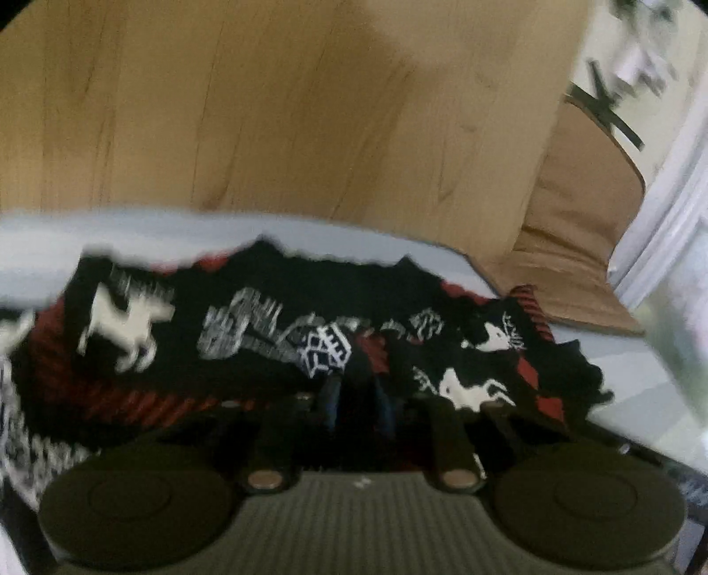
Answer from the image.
**Question:** nearer the camera? the point at [334, 55] or the point at [314, 202]
**Answer:** point at [334, 55]

**Question:** The point at [219, 67] is how far from the camera? Give it in centimeters. Number only.
**Answer:** 19.6

**Question:** Taking 10 cm as the threshold, is the point at [180, 118] beyond it from the camera? True or false?
**Answer:** true

**Question:** Please report the distance between the lens and the point at [203, 94]. Give it in centimeters. Number only.
**Answer:** 20.9

**Question:** In this photo, does the point at [158, 209] lie less than 40 cm from the point the shot was taken from? True or false?
**Answer:** true

**Question:** For the log: distance between the point at [203, 94] and the point at [219, 67]? Give it in centimeters. Number only.
**Answer:** 2.7

